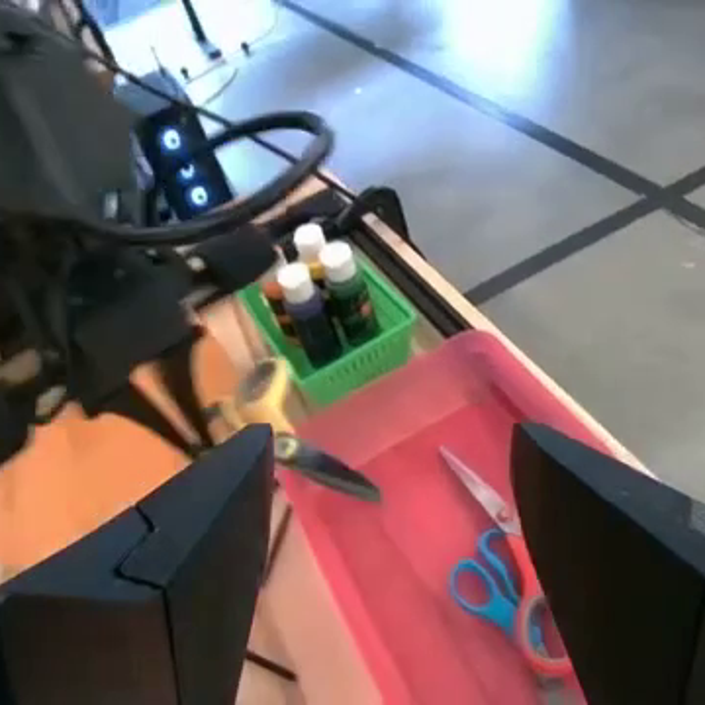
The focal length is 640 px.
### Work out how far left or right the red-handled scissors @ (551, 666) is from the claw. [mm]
103 mm right or so.

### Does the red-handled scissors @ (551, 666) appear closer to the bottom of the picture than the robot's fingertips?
Yes.

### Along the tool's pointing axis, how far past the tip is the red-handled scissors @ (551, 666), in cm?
Roughly 17.1 cm ahead of the tips.

